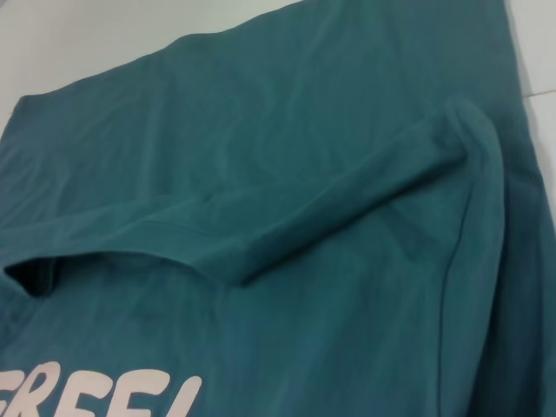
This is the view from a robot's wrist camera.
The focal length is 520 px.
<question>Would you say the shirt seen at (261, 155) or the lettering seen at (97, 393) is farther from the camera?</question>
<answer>the shirt</answer>
